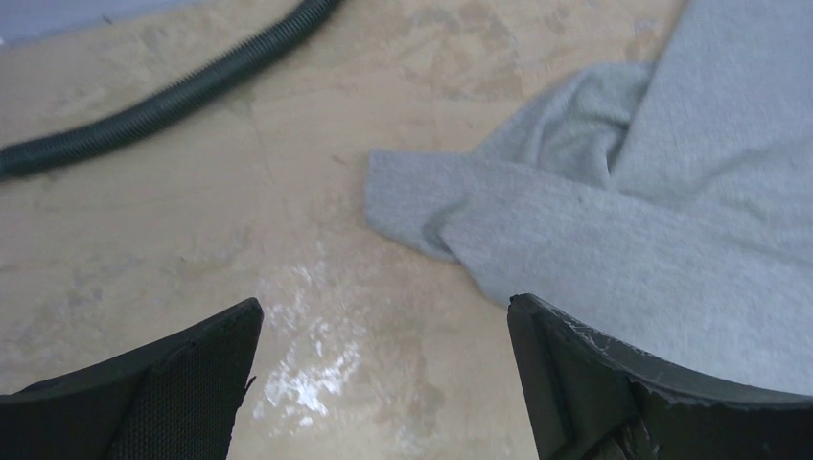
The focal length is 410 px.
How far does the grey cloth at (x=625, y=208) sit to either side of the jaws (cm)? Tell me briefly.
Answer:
Probably 14.4 centimetres to the right.
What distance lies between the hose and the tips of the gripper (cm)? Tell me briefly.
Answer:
The fingertips are 32.6 centimetres from the hose.
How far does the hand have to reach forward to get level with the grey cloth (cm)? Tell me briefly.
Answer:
Around 10.7 centimetres forward.
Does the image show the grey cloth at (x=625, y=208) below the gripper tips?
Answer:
No.
